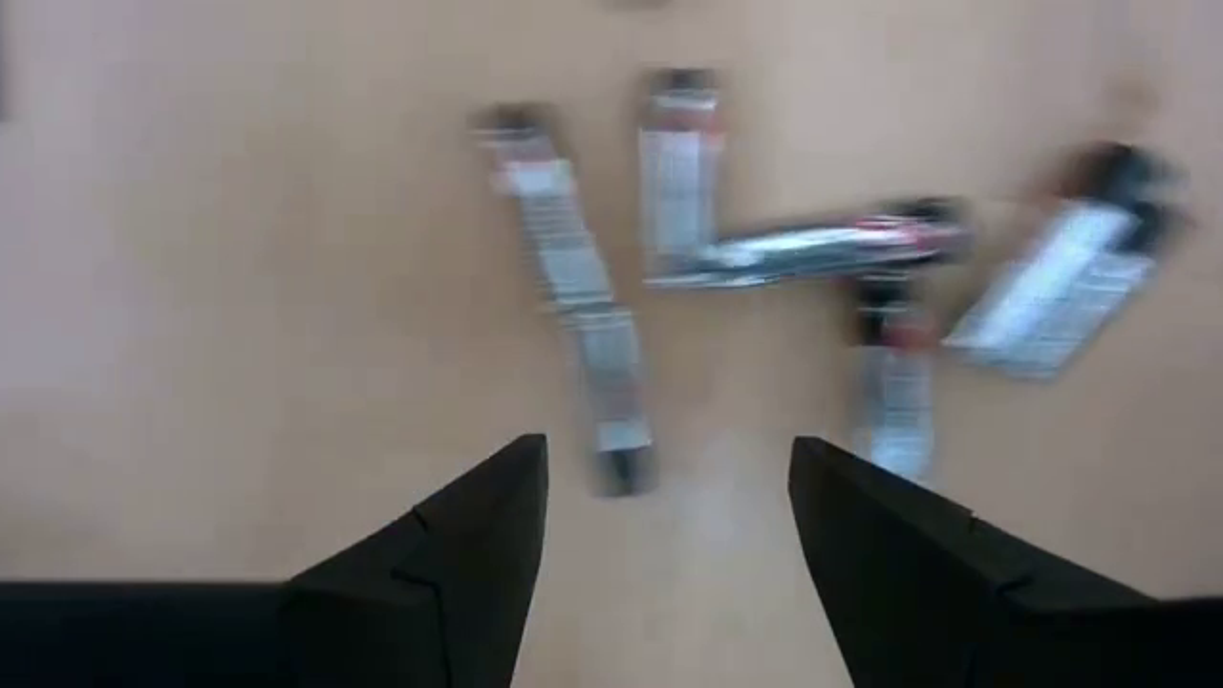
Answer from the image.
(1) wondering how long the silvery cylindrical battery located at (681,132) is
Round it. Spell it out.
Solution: Four centimetres
